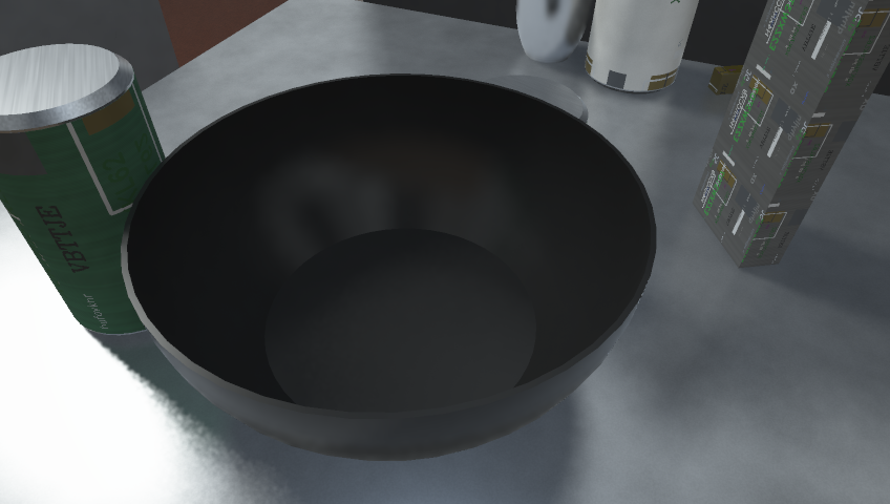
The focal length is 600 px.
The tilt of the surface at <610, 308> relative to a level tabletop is 67°.
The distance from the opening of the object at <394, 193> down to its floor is 8 cm.
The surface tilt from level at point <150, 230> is 83°.
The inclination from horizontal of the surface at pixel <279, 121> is 82°.
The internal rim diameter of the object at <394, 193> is 20 cm.
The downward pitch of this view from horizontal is 43°.
